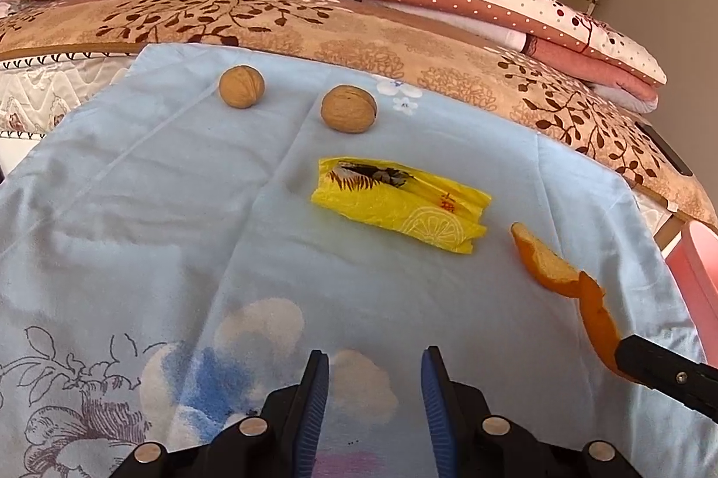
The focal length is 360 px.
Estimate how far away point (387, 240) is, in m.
0.188
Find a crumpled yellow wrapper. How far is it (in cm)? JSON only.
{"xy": [402, 211], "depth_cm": 17.5}
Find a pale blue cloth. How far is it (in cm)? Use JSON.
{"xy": [138, 231], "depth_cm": 14.7}
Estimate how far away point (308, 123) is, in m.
0.239
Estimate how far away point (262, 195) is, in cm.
18.4
